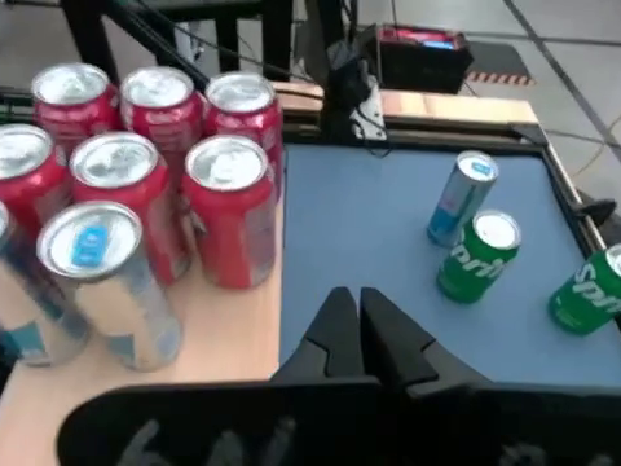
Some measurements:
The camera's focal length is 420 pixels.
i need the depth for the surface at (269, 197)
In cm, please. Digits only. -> 29.6
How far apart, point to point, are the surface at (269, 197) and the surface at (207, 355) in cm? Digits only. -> 13.3
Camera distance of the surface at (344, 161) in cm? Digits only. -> 69.6
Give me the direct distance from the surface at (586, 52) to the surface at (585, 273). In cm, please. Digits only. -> 318.2
